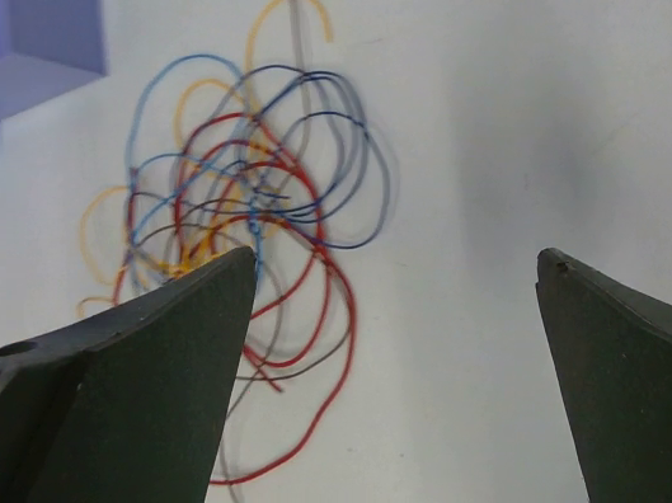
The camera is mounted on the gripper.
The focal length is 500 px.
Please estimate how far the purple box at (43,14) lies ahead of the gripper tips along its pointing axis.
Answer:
approximately 27.1cm
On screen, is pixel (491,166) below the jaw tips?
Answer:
no
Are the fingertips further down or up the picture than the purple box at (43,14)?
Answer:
down
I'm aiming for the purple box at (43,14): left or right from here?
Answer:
left
